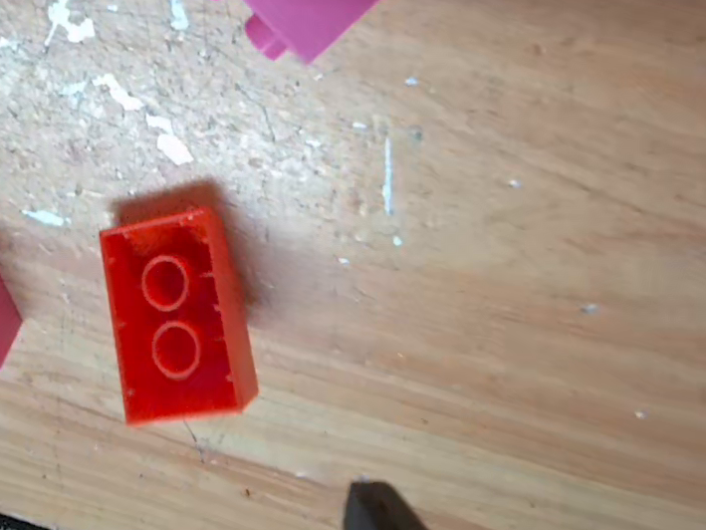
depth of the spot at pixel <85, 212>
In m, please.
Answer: The camera is 0.18m from the spot at pixel <85, 212>.
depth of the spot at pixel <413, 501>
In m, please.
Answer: The camera is 0.25m from the spot at pixel <413, 501>.
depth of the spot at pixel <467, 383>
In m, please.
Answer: The camera is 0.22m from the spot at pixel <467, 383>.
